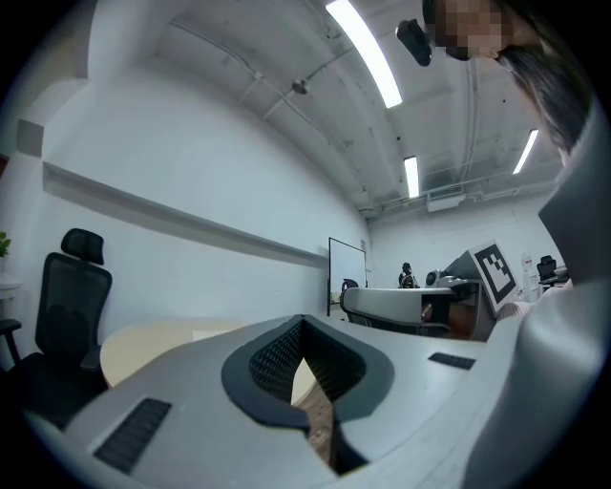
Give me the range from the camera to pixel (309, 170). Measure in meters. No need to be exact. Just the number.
2.20
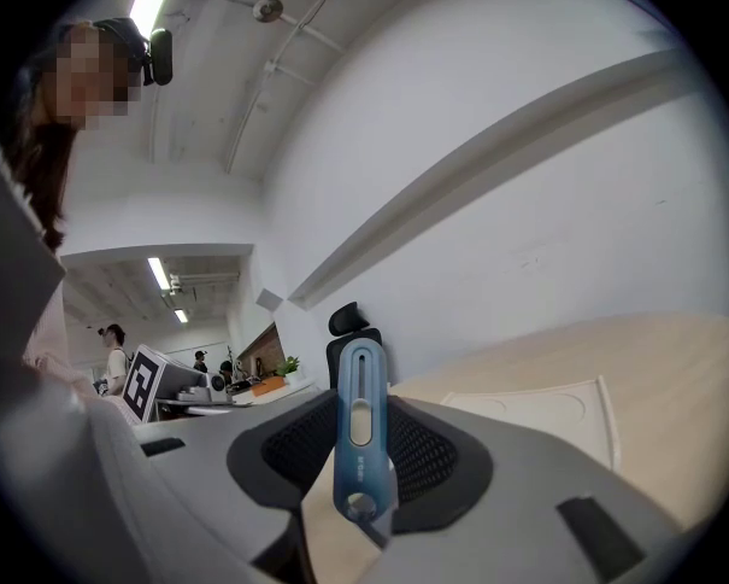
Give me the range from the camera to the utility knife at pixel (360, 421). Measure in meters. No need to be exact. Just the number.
0.09
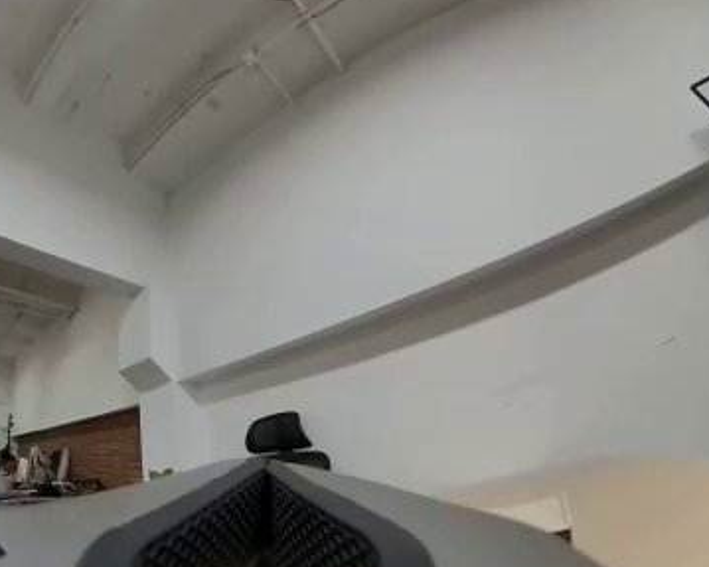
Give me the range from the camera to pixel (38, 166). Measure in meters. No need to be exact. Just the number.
1.13
